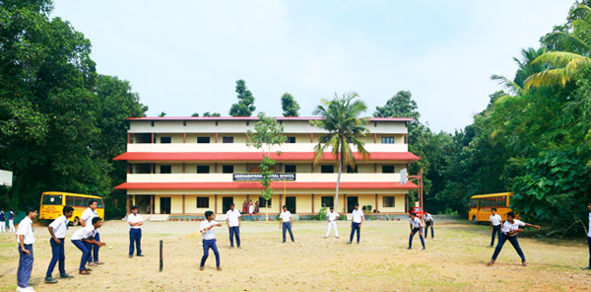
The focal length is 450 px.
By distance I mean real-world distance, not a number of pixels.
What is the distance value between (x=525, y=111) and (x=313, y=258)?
17.5 meters

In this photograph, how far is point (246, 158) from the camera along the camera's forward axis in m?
40.1

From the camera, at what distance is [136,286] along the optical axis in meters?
9.88

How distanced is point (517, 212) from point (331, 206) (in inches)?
892

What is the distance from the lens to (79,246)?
35.3 feet

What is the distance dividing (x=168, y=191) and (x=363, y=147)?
17992mm

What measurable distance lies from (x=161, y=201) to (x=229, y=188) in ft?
22.7

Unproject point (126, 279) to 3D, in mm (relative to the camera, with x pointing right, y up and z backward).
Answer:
(-4013, -3170, -10602)

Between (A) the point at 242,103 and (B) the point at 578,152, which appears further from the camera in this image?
(A) the point at 242,103

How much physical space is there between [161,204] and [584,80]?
34083mm

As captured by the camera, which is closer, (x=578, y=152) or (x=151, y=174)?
(x=578, y=152)

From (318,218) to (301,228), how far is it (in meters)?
10.1

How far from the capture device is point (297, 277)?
10.9 metres

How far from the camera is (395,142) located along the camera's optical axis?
4447 centimetres

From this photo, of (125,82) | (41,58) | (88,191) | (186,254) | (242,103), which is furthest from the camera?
(242,103)

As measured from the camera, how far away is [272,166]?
4197 cm

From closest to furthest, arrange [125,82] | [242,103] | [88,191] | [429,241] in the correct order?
[429,241]
[88,191]
[125,82]
[242,103]

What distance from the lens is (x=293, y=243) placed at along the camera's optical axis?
18625 millimetres

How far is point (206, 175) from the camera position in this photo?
1587 inches

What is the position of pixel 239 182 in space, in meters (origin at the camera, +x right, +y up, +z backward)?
(-4.99, -3.31, -40.03)

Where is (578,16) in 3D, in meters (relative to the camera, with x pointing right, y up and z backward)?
(15.55, 7.11, -24.52)

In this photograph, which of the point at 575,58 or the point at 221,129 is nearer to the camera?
the point at 575,58

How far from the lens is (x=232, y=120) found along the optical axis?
42.1 m
